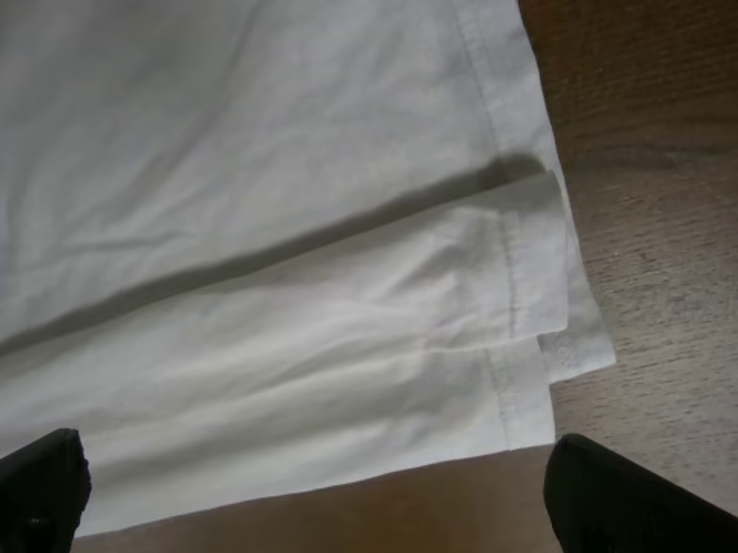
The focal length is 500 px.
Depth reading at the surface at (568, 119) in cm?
roughly 18.5 cm
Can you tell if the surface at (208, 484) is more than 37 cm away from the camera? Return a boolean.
false
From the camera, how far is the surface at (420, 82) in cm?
roughly 17.9 cm
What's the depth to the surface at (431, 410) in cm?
roughly 22.8 cm
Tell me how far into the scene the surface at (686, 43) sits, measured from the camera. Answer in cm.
roughly 17.7 cm
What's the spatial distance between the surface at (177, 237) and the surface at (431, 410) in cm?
roughly 13.4 cm
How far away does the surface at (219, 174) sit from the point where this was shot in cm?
roughly 19.0 cm
